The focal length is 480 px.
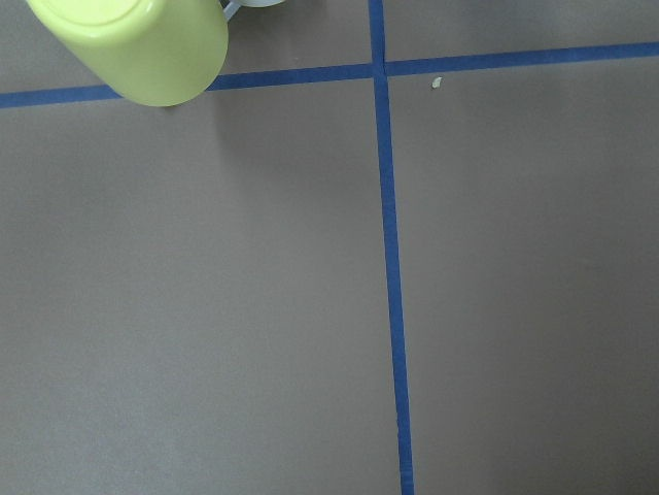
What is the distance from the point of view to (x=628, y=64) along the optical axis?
0.337 m

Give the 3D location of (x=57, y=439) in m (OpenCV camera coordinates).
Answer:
(-0.209, 0.145, 0.365)

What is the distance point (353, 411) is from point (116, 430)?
0.181 m

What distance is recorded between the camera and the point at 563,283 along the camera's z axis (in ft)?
1.166

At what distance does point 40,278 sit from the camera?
35.0 cm

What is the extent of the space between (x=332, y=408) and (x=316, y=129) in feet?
0.683

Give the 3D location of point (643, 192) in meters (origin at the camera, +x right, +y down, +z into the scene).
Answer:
(0.228, -0.042, 0.348)

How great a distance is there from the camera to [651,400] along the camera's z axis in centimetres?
36.7

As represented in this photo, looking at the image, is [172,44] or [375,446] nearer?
[172,44]

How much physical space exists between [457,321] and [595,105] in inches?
7.20

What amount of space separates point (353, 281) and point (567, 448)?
0.699 feet

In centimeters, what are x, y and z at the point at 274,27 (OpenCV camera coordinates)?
(-3.8, -15.4, 33.2)

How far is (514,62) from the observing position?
1.104 feet

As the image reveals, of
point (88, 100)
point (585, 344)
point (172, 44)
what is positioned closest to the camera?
point (172, 44)

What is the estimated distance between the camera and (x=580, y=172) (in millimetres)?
346

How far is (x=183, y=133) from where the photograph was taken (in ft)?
1.113

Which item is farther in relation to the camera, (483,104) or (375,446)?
(375,446)

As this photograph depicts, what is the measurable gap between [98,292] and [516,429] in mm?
332

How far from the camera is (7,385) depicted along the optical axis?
35.9cm

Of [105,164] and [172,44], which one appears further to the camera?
[105,164]

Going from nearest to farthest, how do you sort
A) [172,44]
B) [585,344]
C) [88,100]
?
[172,44], [88,100], [585,344]

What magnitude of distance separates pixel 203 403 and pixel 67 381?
103mm

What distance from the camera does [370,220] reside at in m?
0.348
